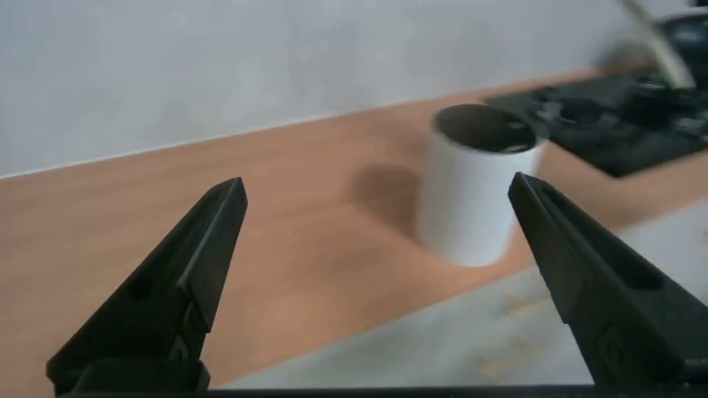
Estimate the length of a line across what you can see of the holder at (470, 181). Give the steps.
Physical size ≈ 23.7 cm
Edge pixels: (442, 257), (498, 108)
Size in pixels = √((498 - 442)² + (257 - 108)²) = 159 px
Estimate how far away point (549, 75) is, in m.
1.23
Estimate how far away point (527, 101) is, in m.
1.02
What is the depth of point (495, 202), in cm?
47.4
